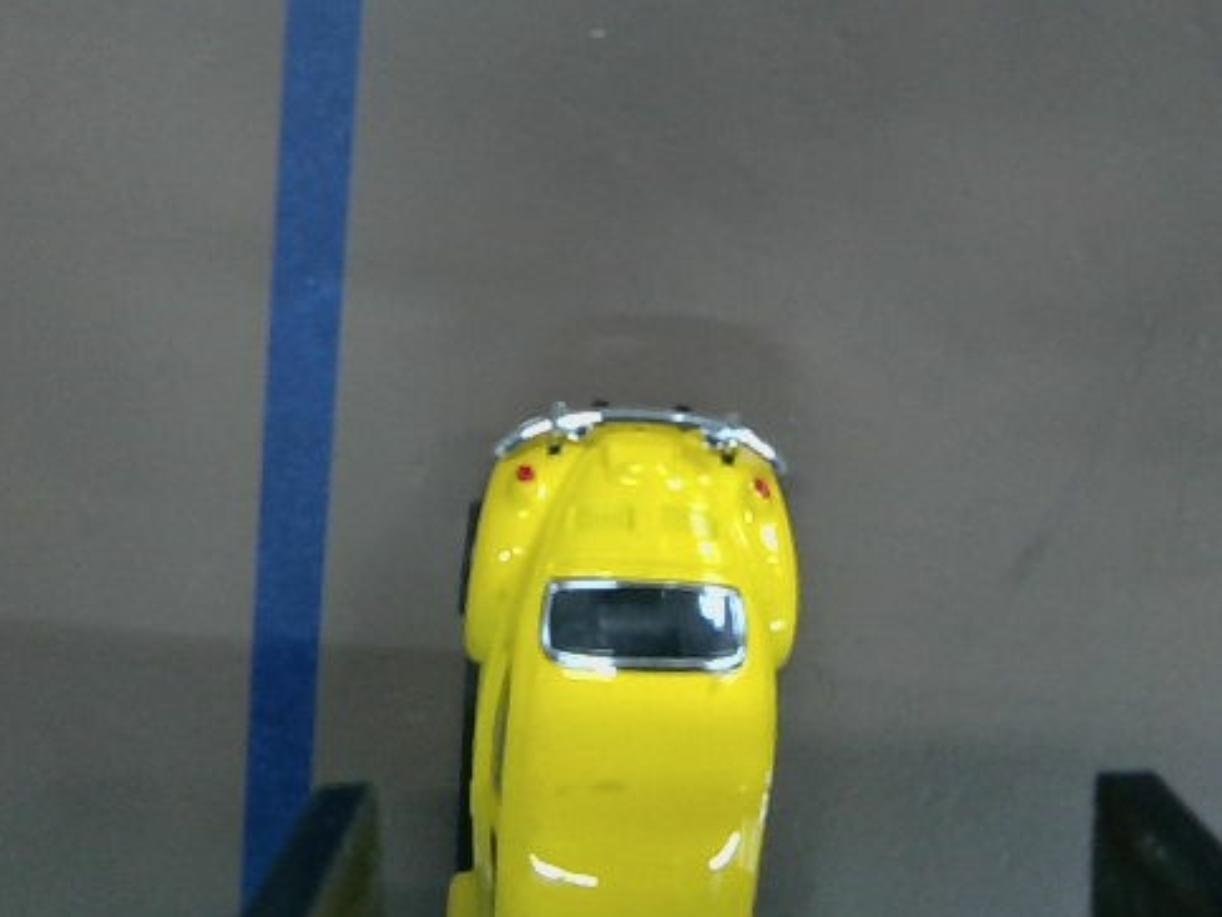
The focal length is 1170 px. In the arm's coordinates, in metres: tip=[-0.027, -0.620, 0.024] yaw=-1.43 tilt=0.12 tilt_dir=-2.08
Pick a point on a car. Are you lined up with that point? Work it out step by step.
Car: at (632, 559)
Going straight down, the gripper lands at: (728, 807)
Offset right in the picture ~ -0.013 m
Offset up in the picture ~ 0.038 m
Picture right, in the arm's axes = (cos(yaw), sin(yaw)) = (cos(-1.43), sin(-1.43)) = (0.140, -0.990)
Picture up, in the arm's axes = (-sin(yaw), cos(yaw)) = (0.990, 0.140)
Move = offset right * picture right + offset up * picture up = -0.013 * (0.140, -0.990) + 0.038 * (0.990, 0.140) = (0.036, 0.018) m
New position = tip + move = (-0.027, -0.620) + (0.036, 0.018) = (0.009, -0.602) m
Length of the move = sqrt(0.036**2 + 0.018**2) = 0.040 m
Lined up (within 0.02 m)? 0.040 >= 0.02, so no
